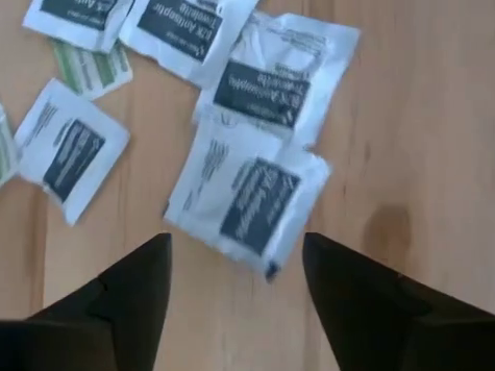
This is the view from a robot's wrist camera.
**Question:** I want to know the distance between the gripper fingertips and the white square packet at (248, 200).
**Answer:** Approximately 3.3 cm.

